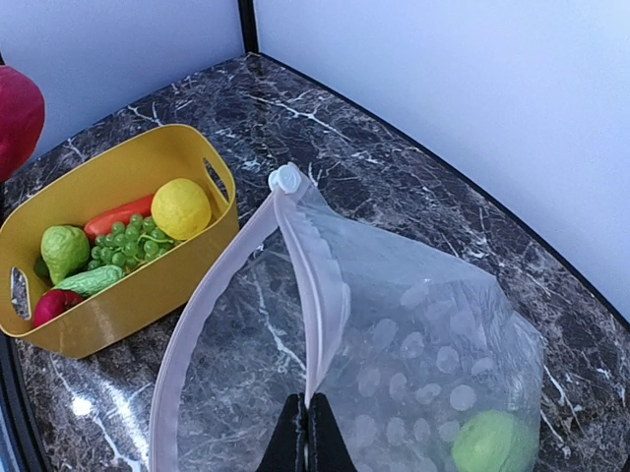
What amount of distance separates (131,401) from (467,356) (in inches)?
14.02

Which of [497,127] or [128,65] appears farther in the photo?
[128,65]

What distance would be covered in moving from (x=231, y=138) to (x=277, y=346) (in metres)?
0.377

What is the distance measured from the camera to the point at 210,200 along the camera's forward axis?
444 millimetres

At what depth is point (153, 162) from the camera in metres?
0.431

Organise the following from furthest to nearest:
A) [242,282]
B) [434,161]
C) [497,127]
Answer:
1. [434,161]
2. [497,127]
3. [242,282]

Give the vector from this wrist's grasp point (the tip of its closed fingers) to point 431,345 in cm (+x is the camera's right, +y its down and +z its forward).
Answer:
(11.3, 4.6, 18.5)

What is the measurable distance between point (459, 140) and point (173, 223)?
44.7 cm

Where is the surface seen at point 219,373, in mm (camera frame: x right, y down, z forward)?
(-92, 145, 330)

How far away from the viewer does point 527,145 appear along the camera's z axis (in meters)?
0.395

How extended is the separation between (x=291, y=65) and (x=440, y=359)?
733 millimetres

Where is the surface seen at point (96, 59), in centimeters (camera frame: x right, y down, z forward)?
(-46.7, -39.7, 58.3)

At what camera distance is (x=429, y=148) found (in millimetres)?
561

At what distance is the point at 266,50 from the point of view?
2.622 ft

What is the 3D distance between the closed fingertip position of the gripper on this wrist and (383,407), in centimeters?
18.7

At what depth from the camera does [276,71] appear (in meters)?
0.713

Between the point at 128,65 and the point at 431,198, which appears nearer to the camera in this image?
the point at 431,198

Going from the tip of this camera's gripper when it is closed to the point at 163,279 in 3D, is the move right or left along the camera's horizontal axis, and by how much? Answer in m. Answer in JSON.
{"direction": "left", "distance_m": 0.139}

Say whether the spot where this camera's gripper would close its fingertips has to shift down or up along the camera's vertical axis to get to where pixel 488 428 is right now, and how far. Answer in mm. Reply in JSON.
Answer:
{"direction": "down", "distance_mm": 107}

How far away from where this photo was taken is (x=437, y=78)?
462 mm

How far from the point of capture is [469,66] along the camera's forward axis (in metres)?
0.406

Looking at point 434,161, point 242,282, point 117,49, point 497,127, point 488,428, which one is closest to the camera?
point 488,428

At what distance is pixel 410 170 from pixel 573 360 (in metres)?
0.368

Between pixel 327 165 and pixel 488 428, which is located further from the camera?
pixel 327 165

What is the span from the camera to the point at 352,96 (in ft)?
2.114

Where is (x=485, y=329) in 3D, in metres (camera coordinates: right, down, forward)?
(0.178, 0.092, 0.293)

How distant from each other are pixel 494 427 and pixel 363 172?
1.281 feet
